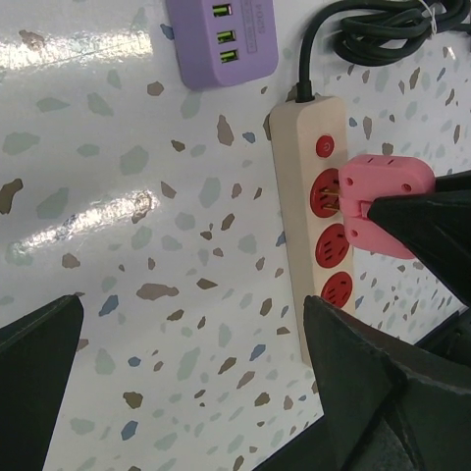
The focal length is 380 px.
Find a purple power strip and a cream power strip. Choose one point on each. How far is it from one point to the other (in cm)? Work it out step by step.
Purple power strip: at (211, 61), depth ≈ 19.8 cm
Cream power strip: at (309, 141), depth ≈ 25.7 cm
Offset in the image plane ≈ 7.1 cm
Depth offset = 25.7 - 19.8 = 5.9 cm
Straight-line distance = √(offset in the image plane² + depth offset²) = √(7.1² + 5.9²) = 9.2 cm
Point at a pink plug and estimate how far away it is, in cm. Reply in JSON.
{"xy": [370, 177], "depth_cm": 23.4}
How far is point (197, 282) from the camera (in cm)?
27.4
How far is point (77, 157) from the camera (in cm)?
20.4
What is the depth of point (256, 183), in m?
0.279
